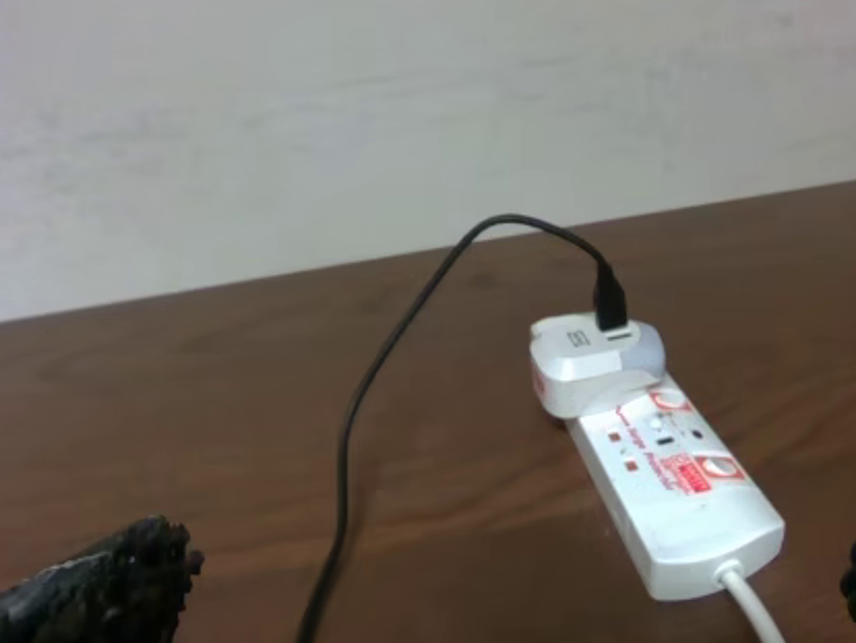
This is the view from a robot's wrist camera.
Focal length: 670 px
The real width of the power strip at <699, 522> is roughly 6.4 cm.
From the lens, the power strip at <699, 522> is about 28.1 cm away.
